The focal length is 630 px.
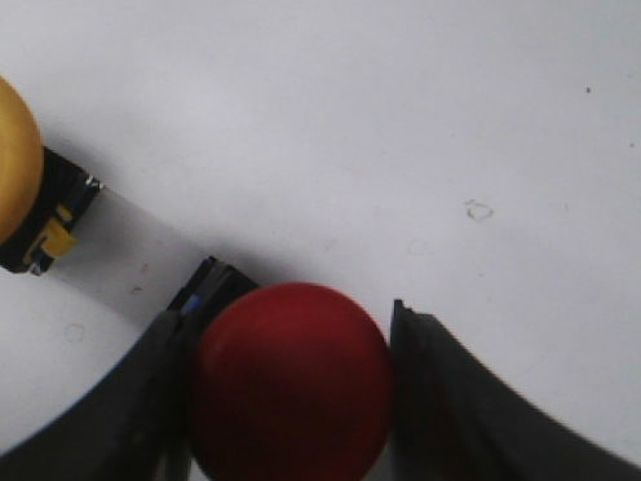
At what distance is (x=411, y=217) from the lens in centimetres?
20.1

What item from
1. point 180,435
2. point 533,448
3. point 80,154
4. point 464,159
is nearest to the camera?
point 533,448

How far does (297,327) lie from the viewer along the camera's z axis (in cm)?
11.2

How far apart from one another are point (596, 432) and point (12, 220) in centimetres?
18.7

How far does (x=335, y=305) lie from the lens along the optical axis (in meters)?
0.12

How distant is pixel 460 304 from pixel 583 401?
51 millimetres

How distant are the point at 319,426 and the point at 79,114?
121 millimetres

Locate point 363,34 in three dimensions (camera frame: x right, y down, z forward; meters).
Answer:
(0.014, -0.065, 0.200)

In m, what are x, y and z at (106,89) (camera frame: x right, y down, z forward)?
(-0.063, -0.044, 0.183)

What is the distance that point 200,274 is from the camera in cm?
18.0

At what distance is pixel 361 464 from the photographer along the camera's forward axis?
0.11 meters

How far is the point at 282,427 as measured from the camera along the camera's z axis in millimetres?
109

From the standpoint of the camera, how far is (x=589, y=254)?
0.21 m

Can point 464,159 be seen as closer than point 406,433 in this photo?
No

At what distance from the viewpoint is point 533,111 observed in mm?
211

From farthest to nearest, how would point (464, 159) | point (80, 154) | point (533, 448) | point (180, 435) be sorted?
point (464, 159) → point (80, 154) → point (180, 435) → point (533, 448)

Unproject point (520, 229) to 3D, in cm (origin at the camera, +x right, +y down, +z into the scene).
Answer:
(6.4, -0.4, 20.8)

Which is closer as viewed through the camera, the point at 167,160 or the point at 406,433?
the point at 406,433

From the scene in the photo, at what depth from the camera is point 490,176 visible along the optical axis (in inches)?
8.15

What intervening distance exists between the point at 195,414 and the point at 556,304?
140 millimetres

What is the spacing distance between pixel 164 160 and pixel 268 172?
0.102ft

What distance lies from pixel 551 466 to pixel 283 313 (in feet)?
0.17

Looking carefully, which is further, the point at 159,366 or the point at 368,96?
the point at 368,96
